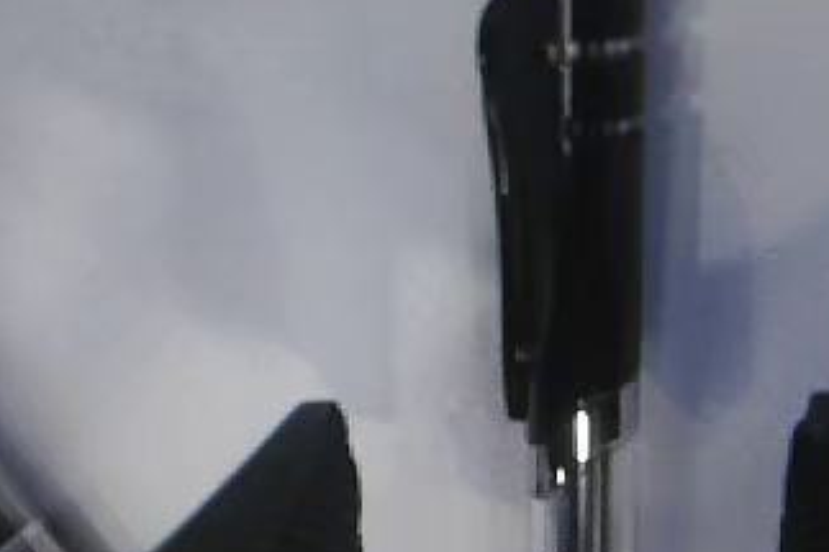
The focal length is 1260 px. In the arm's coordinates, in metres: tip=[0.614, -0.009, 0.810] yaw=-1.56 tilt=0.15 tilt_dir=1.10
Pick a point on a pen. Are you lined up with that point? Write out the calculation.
Pen: at (578, 370)
Where the gripper would land: (571, 410)
Offset right in the picture ~ 0.001 m
Offset up in the picture ~ 0.004 m
Picture right, in the arm's axes = (cos(yaw), sin(yaw)) = (cos(-1.56), sin(-1.56)) = (0.011, -1.000)
Picture up, in the arm's axes = (-sin(yaw), cos(yaw)) = (1.000, 0.011)
Move = offset right * picture right + offset up * picture up = 0.001 * (0.011, -1.000) + 0.004 * (1.000, 0.011) = (0.004, -0.001) m
New position = tip + move = (0.614, -0.009) + (0.004, -0.001) = (0.618, -0.010) m
Length of the move = sqrt(0.004**2 + (-0.001)**2) = 0.004 m
Lined up (within 0.02 m)? 0.004 < 0.02, so yes
